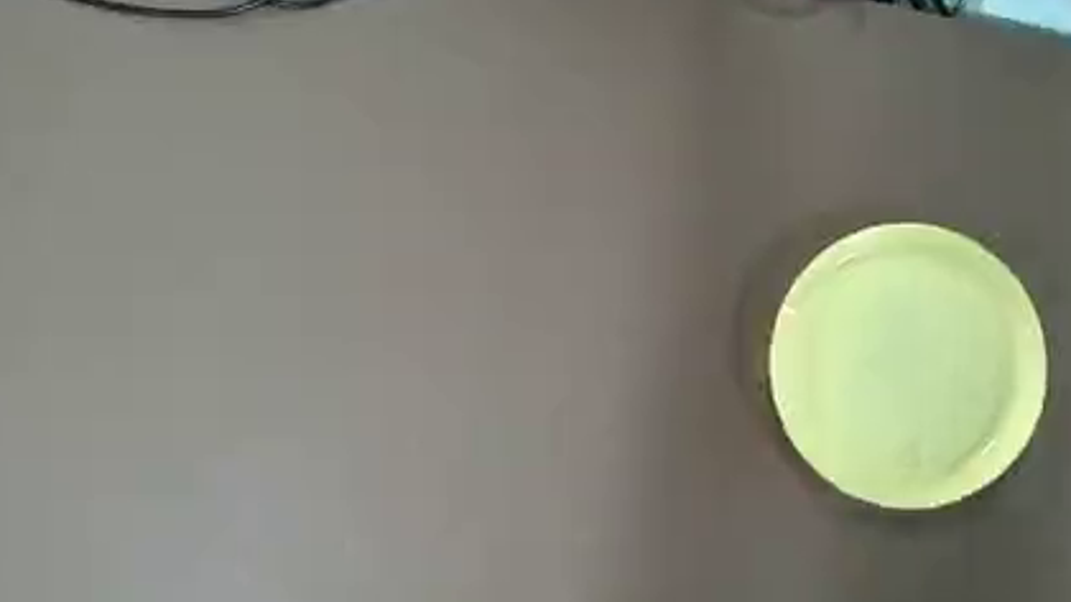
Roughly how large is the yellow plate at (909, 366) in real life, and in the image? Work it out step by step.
Physical span ≈ 18.9 cm
Opposite edges: (907, 223), (907, 511)
Span in the image = 511 - 223 = 288 px
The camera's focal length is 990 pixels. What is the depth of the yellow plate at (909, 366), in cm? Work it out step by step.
Distance from the camera = focal length * physical span / span in the image = 990 * 18.9 / 288 = 65.0 cm
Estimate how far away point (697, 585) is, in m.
0.645
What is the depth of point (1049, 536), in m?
0.660
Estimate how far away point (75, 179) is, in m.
0.633
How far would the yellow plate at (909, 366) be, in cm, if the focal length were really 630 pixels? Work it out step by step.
Distance from the camera = focal length * physical span / span in the image = 630 * 18.9 / 288 = 41.3 cm
